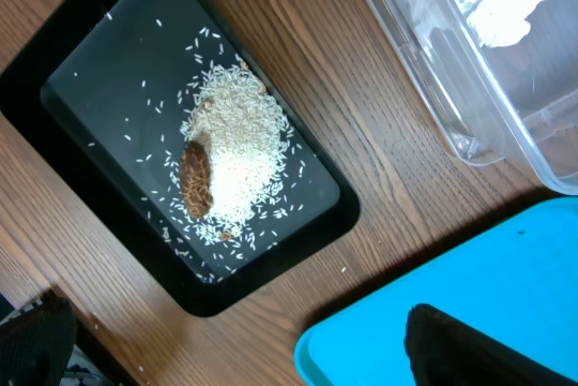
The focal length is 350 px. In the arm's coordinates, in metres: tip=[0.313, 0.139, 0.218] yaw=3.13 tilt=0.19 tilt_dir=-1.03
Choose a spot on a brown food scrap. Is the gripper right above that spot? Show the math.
Brown food scrap: pixel (194, 169)
Where the gripper would land: (266, 160)
Offset right in the picture ≈ -0.059 m
Offset up in the picture ≈ -0.007 m
Picture right, in the arm's axes = (cos(yaw), sin(yaw)) = (cos(3.13), sin(3.13)) = (-1.000, 0.012)
Picture up, in the arm's axes = (-sin(yaw), cos(yaw)) = (-0.012, -1.000)
Move = offset right * picture right + offset up * picture up = -0.059 * (-1.000, 0.012) + (-0.007) * (-0.012, -1.000) = (0.059, 0.006) m
Goal = tip + move = (0.313, 0.139) + (0.059, 0.006) = (0.372, 0.145) m
Length of the move = sqrt(0.059^2 + 0.006^2) = 0.059 m
Lined up (within 0.02 m)? 0.059 >= 0.02, so no
